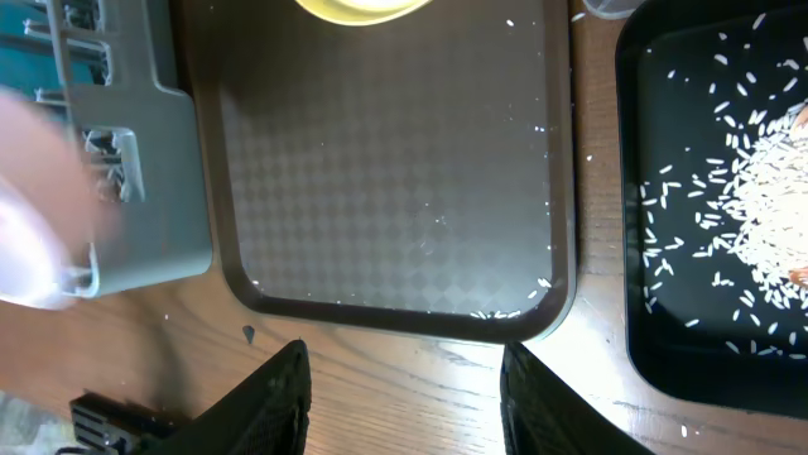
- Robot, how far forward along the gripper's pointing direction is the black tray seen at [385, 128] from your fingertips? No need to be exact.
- About 22 cm.
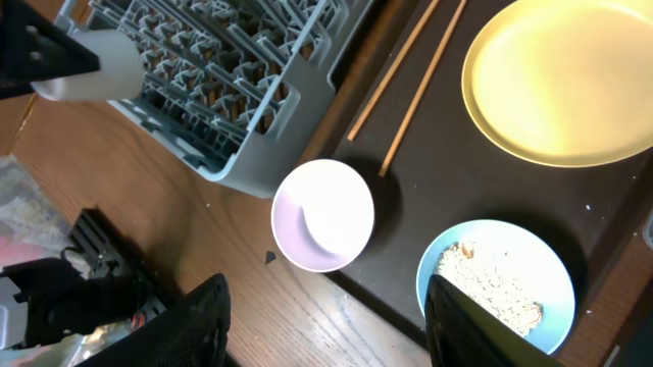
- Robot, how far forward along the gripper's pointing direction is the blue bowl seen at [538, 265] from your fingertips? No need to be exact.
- About 17 cm.
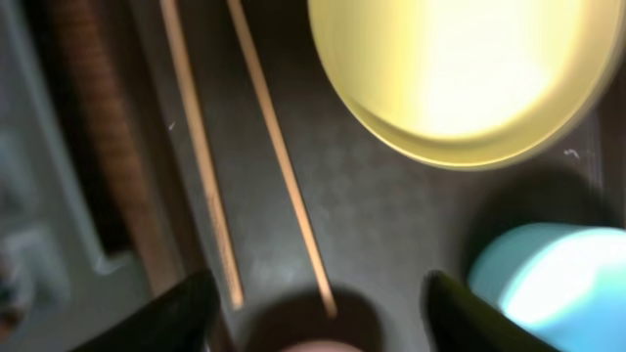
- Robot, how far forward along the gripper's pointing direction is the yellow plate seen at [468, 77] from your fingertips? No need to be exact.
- About 13 cm.
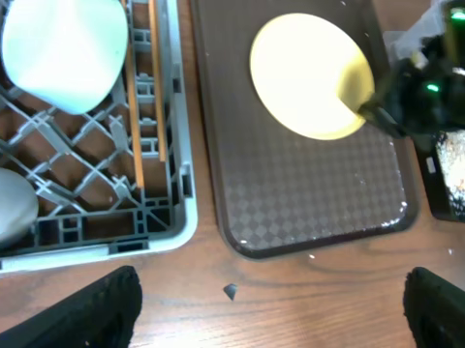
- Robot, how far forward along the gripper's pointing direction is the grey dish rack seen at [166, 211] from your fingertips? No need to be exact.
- About 22 cm.
